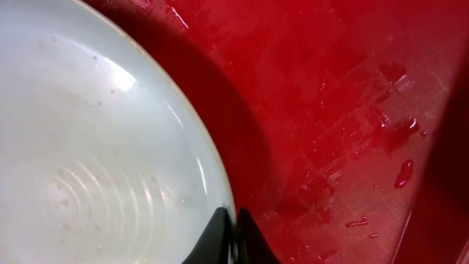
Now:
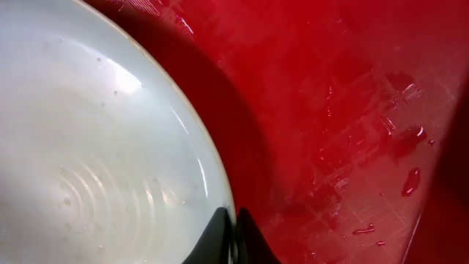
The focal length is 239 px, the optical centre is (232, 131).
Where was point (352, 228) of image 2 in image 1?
[346, 221]
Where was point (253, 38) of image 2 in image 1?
[245, 28]
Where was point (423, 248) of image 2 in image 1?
[415, 239]
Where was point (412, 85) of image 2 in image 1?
[405, 76]
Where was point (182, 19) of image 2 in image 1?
[173, 9]
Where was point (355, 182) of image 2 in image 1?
[349, 174]
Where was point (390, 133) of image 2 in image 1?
[383, 124]
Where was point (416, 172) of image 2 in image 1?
[409, 164]
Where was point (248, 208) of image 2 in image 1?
on the gripper
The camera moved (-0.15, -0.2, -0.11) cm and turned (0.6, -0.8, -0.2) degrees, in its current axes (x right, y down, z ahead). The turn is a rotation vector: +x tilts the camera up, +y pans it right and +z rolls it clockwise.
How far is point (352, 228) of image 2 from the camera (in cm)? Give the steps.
Match in image 1: (346, 221)
Lens distortion: small
With the camera's turn undone = (346, 221) rotated by (-0.6, 0.8, 0.2) degrees = (350, 225)
Parallax in y = 225 − 228 = -3 px, too small to triangulate
Depth ≈ 10.1 cm
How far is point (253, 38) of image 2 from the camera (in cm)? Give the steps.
Match in image 1: (245, 28)
Lens distortion: small
With the camera's turn undone = (245, 28) rotated by (-0.6, 0.8, 0.2) degrees = (249, 31)
Parallax in y = 31 − 38 = -7 px, too small to triangulate
Depth ≈ 8.3 cm
